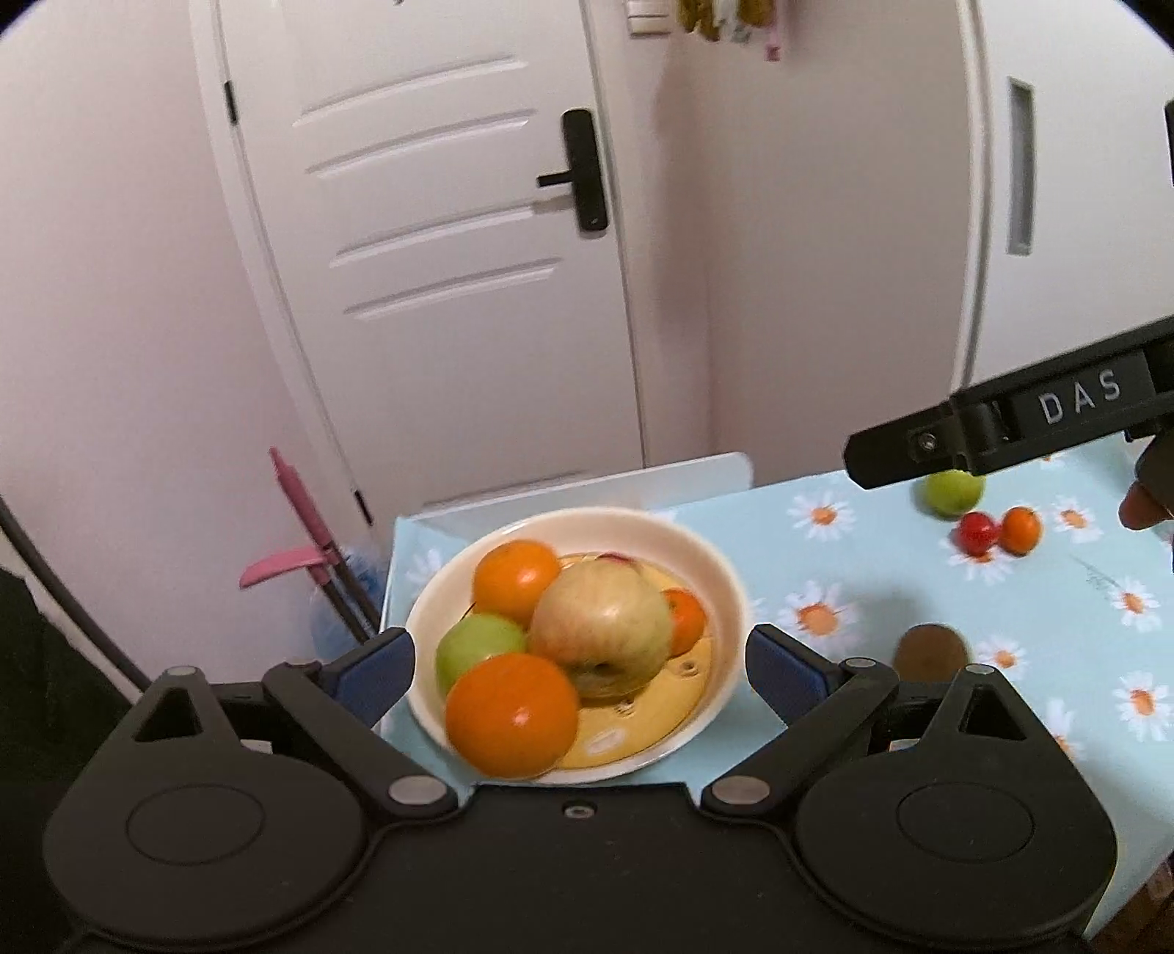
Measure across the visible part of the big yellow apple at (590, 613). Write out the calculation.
True size ≈ 6.9 cm
Edge pixels: (556, 578), (652, 678)
Size in pixels = √((652 − 556)² + (678 − 578)²) = 139 px
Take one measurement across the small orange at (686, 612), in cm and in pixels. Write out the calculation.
True size ≈ 3.6 cm
Edge pixels: (684, 588), (690, 649)
Size in pixels = √((690 − 684)² + (649 − 588)²) = 61 px
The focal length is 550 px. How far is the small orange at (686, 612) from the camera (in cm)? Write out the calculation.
Depth = focal length × true size / size in pixels = 550 × 3.6 / 61 = 32.5 cm
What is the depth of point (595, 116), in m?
0.921
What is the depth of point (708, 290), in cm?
118.2
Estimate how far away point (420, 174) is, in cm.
94.5
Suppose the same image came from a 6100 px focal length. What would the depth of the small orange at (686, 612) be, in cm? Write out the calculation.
Depth = focal length × true size / size in pixels = 6100 × 3.6 / 61 = 360.0 cm
